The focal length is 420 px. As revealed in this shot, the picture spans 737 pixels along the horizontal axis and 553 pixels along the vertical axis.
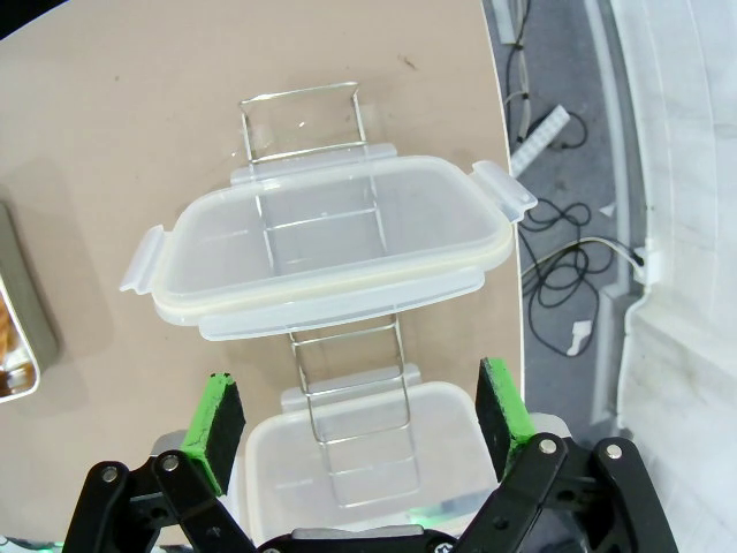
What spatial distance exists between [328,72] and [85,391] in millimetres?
367

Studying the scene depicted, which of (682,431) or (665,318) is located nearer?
(682,431)

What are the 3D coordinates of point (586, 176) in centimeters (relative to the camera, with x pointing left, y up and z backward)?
(-83.7, 42.0, -145.9)

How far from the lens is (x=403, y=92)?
0.31m

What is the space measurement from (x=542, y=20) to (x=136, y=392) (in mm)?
1651

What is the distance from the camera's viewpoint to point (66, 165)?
27.7cm

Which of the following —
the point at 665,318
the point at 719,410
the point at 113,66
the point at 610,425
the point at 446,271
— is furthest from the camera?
the point at 610,425

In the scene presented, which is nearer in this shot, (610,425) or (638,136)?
(638,136)

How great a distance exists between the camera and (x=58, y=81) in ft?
0.83

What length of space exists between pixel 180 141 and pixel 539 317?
156.0 centimetres

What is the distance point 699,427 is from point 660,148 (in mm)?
1074

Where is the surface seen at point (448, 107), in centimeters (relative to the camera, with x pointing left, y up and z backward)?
(-6.2, 14.5, -31.9)

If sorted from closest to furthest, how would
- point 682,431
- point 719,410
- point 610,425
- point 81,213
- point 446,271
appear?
point 446,271
point 81,213
point 719,410
point 682,431
point 610,425

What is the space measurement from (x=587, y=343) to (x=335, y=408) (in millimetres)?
1648

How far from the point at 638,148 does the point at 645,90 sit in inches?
10.33

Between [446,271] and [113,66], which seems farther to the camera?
[113,66]

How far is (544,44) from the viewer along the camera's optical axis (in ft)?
4.19

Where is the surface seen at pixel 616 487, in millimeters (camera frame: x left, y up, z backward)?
(-54, -46, -74)

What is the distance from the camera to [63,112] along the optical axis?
26.4 centimetres

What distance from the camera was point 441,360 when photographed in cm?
37.6

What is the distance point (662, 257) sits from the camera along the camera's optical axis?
4.601 ft

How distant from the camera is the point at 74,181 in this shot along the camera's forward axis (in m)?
0.28

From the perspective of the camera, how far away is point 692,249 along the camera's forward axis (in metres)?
1.21
